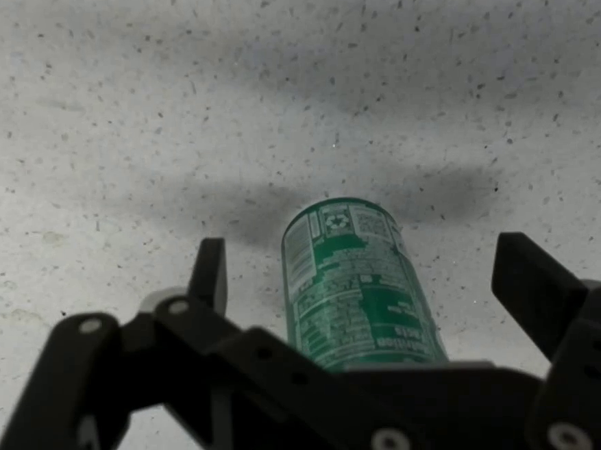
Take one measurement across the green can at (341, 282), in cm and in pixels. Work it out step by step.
Physical span: about 5.2 cm
Endpoints: (283, 286), (418, 279)
Span in pixels = sqrt((418 - 283)^2 + (286 - 279)^2) = 135 px
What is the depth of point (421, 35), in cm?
17.8
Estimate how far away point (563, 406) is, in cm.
7.7
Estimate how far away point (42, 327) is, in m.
0.266
